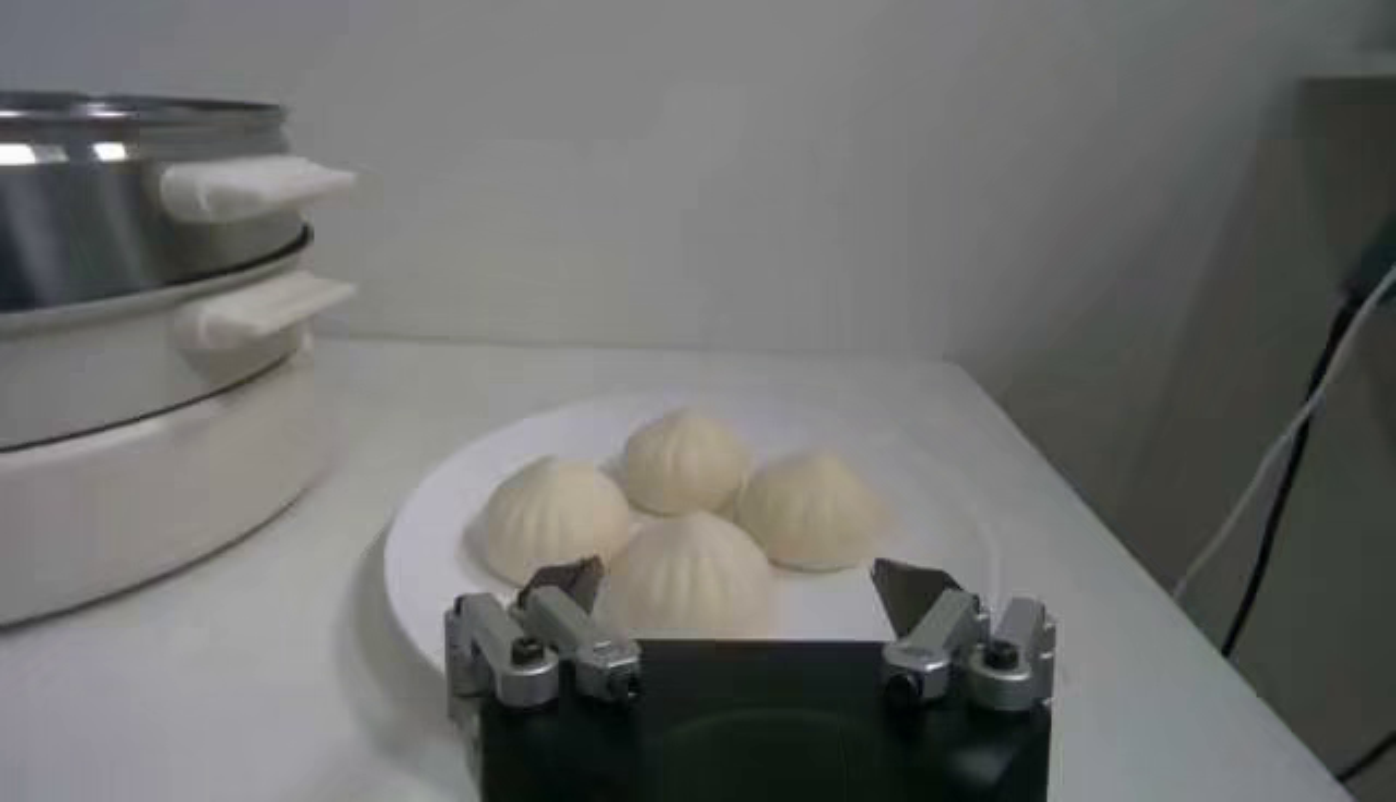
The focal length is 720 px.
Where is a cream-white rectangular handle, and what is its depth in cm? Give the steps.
Pixel: (225, 190)
Endpoints: (160, 196), (353, 180)
Apparent size = √((353 - 160)² + (196 - 180)²) = 194 px
True size ≈ 8.8 cm
Distance from the camera = focal length · true size / apparent size = 720 · 8.8 / 194 = 32.7 cm
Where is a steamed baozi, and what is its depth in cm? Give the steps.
Pixel: (555, 511)
Endpoints: (482, 535), (622, 495)
Apparent size = √((622 - 482)² + (535 - 495)²) = 146 px
True size ≈ 7.4 cm
Distance from the camera = focal length · true size / apparent size = 720 · 7.4 / 146 = 36.5 cm
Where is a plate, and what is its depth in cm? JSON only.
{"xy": [825, 602], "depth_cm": 35.8}
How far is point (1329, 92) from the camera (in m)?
0.63
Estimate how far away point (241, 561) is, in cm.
38.2
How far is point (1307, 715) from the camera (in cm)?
78.4
